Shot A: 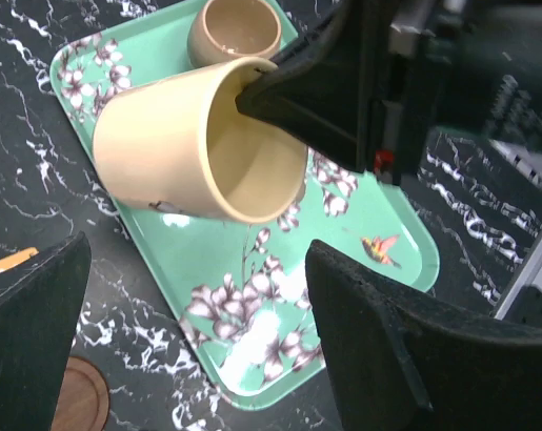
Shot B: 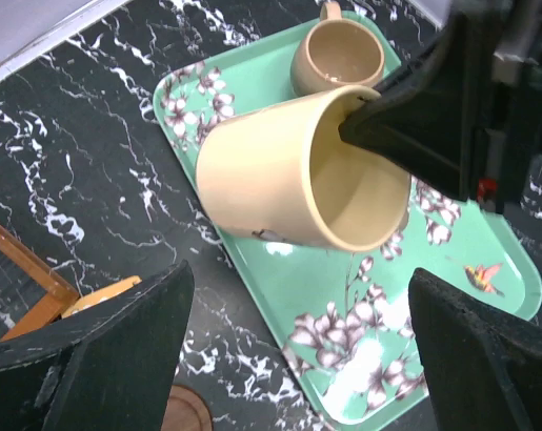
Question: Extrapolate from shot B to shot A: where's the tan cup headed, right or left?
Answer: Left.

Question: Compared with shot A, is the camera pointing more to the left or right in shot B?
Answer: Left.

